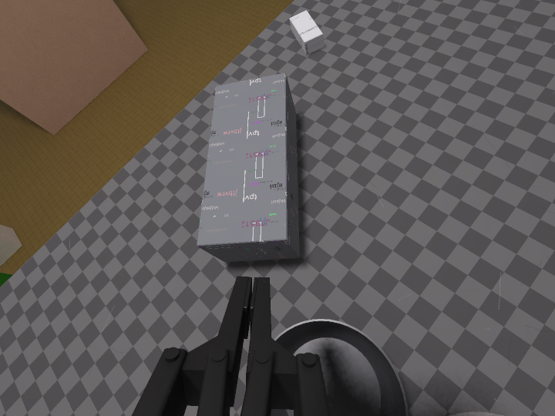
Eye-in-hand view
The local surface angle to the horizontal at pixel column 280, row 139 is 0 deg.
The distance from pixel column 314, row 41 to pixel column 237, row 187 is 0.26 m.
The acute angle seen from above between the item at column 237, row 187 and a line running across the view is 90 deg.
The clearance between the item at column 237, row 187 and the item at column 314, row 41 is 0.10 m.
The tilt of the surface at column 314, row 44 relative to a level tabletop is 90 deg.
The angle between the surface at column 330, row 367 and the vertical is 90 deg.
